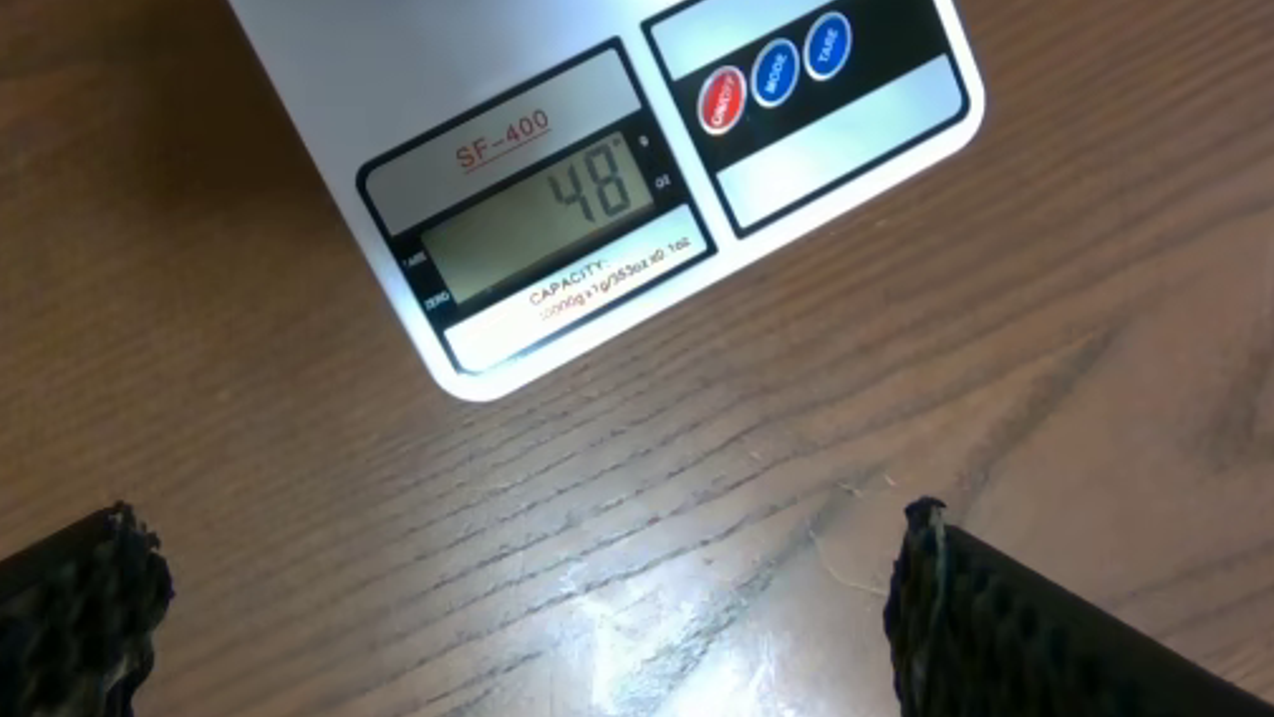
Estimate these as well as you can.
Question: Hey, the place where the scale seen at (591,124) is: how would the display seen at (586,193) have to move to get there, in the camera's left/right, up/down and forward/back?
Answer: right by 0.1cm, up by 1.5cm and back by 0.1cm

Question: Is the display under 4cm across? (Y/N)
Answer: Y

